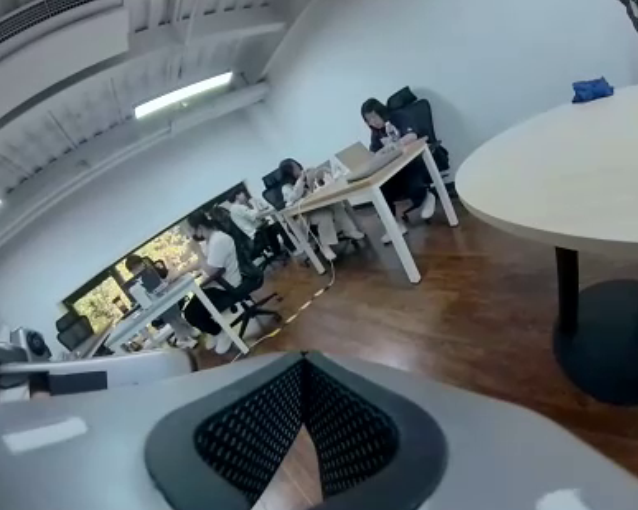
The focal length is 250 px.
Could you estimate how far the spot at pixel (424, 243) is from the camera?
183.6 centimeters
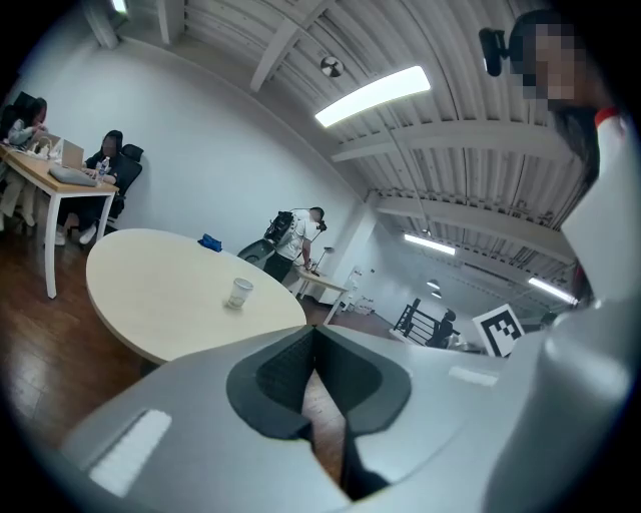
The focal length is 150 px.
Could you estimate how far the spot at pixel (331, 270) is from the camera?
308.2 centimeters
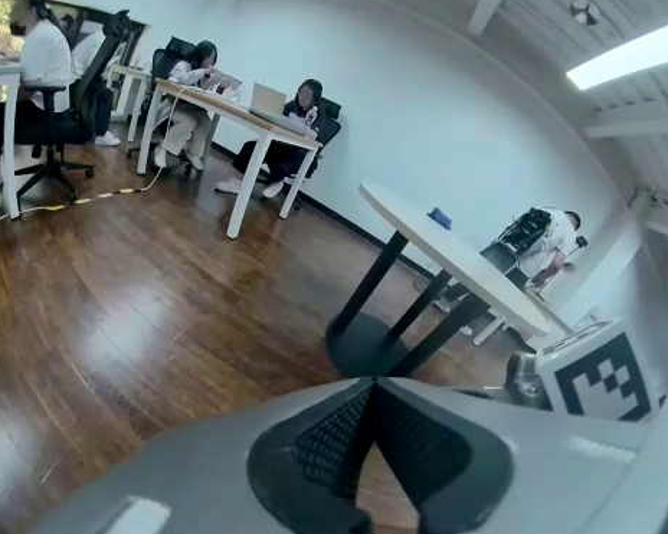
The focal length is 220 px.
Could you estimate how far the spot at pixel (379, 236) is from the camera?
246.1 centimeters
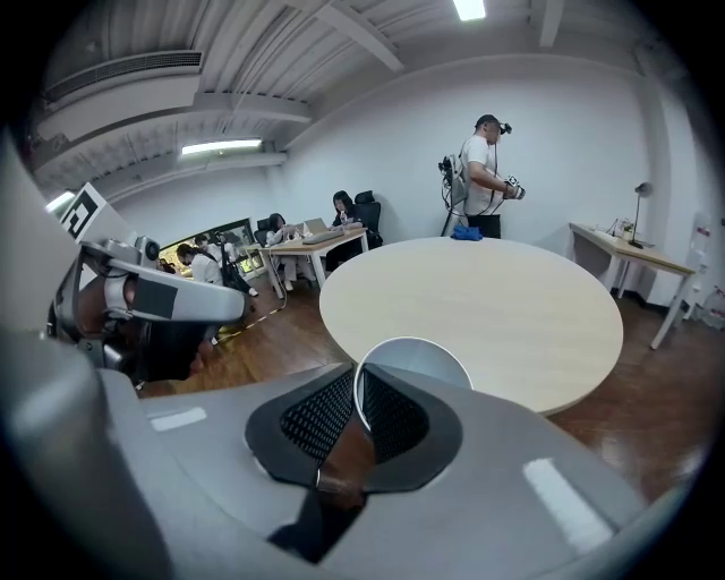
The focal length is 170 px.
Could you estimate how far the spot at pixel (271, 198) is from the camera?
350.8 centimeters
